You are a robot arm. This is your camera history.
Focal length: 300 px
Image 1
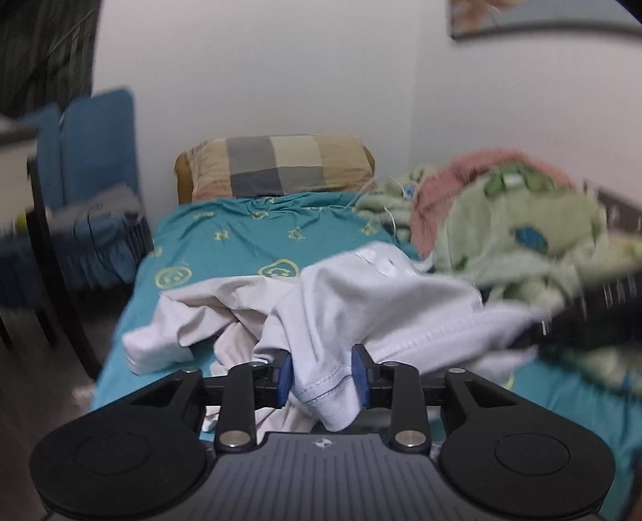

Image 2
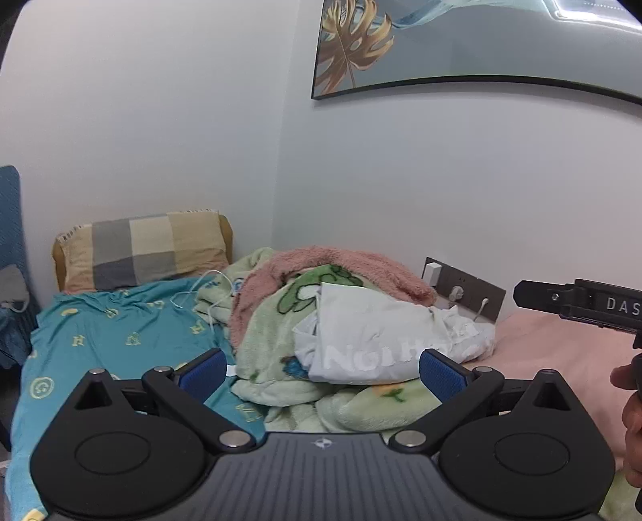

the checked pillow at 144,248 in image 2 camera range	1.049 metres.
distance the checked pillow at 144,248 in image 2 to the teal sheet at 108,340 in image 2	0.461 metres.
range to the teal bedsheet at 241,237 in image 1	0.754 metres.
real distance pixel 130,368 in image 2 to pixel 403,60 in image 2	1.143 metres.
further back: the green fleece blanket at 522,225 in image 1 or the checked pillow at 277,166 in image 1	The checked pillow.
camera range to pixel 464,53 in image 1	0.918 metres.
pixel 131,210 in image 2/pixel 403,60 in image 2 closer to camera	Pixel 403,60 in image 2.
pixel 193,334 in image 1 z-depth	0.310 metres.
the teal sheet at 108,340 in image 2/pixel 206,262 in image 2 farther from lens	Pixel 206,262 in image 2.
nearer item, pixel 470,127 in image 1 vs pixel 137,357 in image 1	Pixel 137,357 in image 1.
